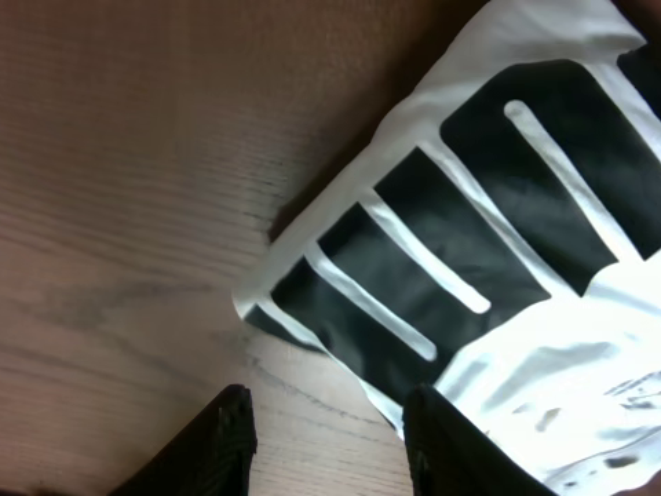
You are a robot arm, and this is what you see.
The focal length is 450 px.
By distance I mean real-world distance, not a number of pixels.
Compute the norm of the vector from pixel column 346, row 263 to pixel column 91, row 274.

16.3cm

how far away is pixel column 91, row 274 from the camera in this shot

24.8cm

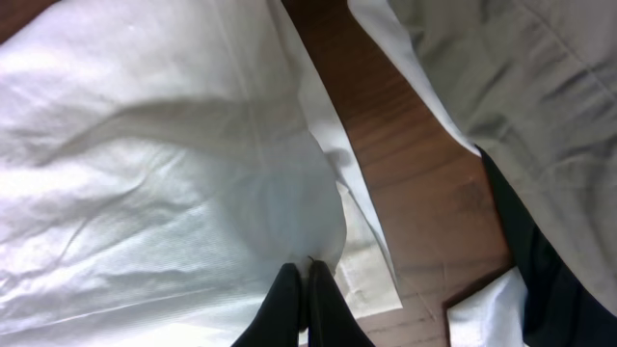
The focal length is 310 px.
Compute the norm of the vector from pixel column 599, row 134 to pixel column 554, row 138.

1.5cm

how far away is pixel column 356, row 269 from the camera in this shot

17.9cm

